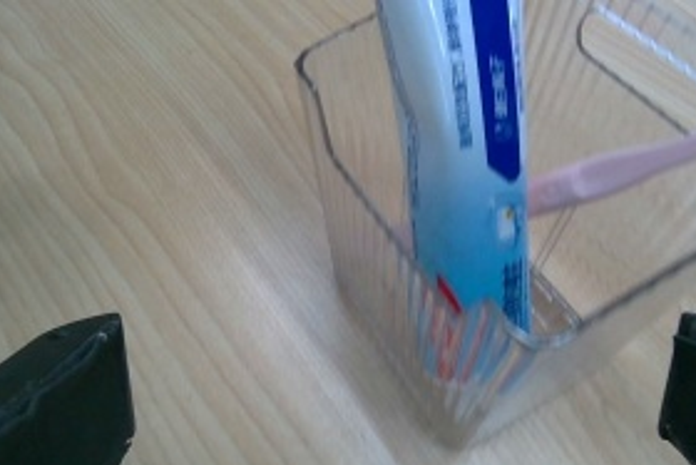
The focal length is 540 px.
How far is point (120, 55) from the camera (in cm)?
32.9
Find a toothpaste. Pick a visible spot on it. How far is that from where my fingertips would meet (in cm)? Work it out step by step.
Where the fingertips would meet: pixel (389, 329), depth ≈ 11.2 cm
Toothpaste: pixel (451, 38), depth ≈ 13.6 cm
Forward = object depth − fingertip depth = 13.6 − 11.2 = 2.4 cm
Right of the fingertips ≈ 1.7 cm
Down from the fingertips ≈ -7.2 cm
Distance = √(forward² + right² + down²) = √(2.4² + 1.7² + (-7.2)²) = 7.8 cm
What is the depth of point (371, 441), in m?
0.206
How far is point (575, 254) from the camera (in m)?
0.237
